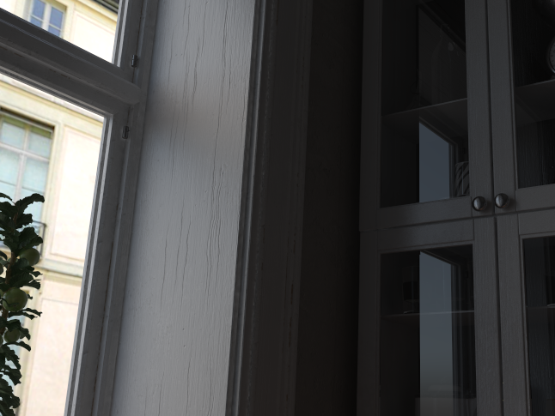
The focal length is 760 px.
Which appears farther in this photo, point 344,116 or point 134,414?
point 344,116

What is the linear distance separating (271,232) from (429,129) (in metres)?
0.56

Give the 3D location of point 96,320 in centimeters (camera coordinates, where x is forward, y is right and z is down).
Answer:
(195, -45, 28)

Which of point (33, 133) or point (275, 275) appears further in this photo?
point (33, 133)

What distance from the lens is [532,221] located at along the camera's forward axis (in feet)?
5.98

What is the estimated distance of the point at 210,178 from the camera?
1.90 meters

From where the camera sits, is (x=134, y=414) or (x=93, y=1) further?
(x=93, y=1)

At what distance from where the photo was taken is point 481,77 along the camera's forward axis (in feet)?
6.57

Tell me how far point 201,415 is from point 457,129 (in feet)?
3.23

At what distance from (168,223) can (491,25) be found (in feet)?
3.33

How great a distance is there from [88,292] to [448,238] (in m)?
0.92

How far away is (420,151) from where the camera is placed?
208 centimetres

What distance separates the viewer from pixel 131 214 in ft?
6.70

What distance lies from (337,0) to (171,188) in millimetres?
813

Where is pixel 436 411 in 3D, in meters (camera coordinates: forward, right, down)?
(1.87, 0.39, 0.50)

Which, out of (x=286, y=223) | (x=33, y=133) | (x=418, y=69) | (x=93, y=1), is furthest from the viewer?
(x=93, y=1)

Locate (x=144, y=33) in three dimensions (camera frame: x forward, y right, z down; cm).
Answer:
(216, -37, -49)

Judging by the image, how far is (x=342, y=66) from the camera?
2286 millimetres

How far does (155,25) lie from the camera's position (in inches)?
86.2

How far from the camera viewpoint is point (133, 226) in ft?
6.66

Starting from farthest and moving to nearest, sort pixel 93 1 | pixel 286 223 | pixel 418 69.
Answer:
pixel 93 1 → pixel 418 69 → pixel 286 223

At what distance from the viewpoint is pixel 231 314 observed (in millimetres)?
1753

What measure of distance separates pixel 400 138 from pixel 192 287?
0.73 metres
